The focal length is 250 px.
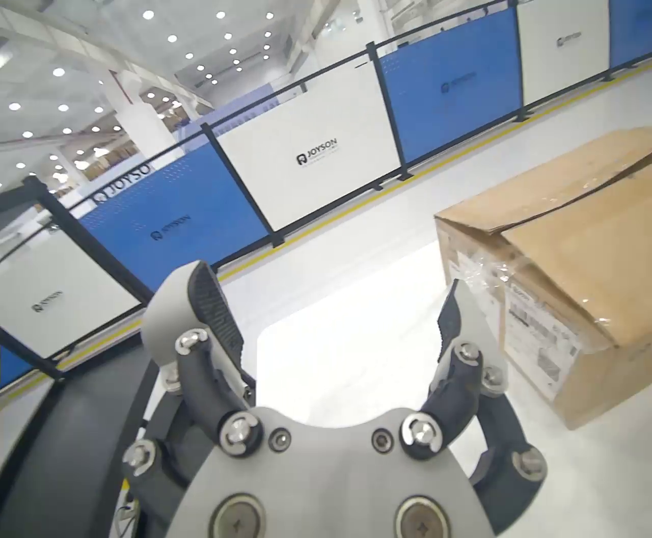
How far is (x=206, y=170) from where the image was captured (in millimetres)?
2045

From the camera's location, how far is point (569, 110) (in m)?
2.304

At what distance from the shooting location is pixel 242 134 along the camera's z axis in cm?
200.9

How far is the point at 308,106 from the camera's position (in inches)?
80.50

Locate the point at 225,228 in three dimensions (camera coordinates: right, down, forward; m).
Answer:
(-1.034, -0.398, 2.334)

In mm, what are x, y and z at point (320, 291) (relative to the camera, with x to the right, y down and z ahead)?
(-81, 149, 1679)

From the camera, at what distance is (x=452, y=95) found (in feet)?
7.495

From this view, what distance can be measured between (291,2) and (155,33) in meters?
2.547

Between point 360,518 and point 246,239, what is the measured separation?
2583 millimetres

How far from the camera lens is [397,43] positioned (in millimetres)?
2079

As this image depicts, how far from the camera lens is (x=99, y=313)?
88.66 inches

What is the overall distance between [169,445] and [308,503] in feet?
0.159

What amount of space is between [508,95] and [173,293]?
3.517 metres

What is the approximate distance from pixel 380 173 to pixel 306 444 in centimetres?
269.9

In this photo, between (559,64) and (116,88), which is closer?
(559,64)

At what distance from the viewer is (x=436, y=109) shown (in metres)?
2.318

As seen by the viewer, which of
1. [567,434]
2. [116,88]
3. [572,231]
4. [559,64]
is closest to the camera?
[572,231]

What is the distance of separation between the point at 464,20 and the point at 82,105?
5.551m

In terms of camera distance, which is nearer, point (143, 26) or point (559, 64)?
point (559, 64)

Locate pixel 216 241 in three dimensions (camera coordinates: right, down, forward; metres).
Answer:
(-1.142, -0.279, 2.372)

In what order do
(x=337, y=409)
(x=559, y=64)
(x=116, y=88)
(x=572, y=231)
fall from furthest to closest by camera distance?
1. (x=116, y=88)
2. (x=559, y=64)
3. (x=337, y=409)
4. (x=572, y=231)

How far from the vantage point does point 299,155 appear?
7.279 ft

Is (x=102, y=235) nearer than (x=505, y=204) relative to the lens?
No
